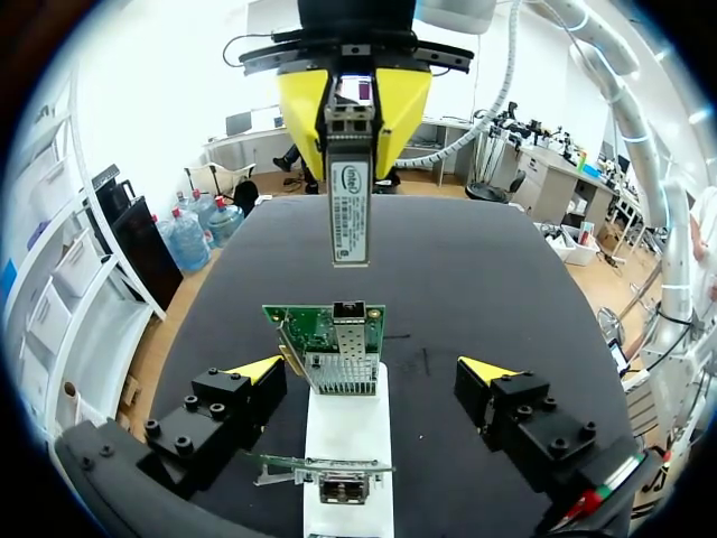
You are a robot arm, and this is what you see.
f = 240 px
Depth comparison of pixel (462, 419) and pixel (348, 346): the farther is pixel (462, 419).
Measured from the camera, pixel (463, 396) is 0.094m away.
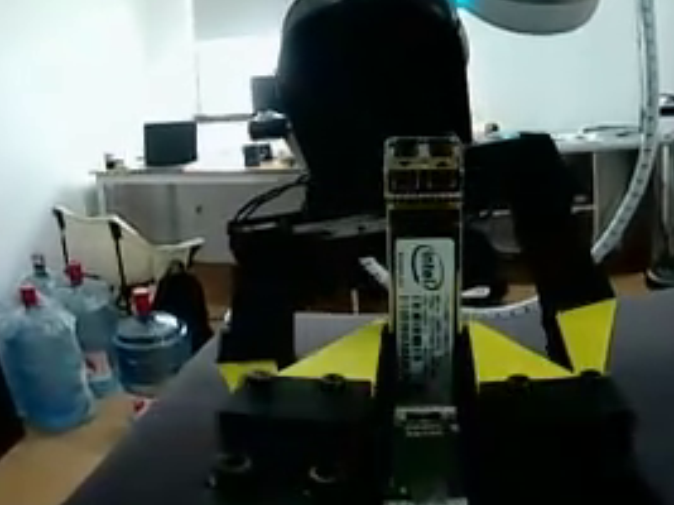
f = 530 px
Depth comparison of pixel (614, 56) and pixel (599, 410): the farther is pixel (614, 56).
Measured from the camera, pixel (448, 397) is 0.109m away.
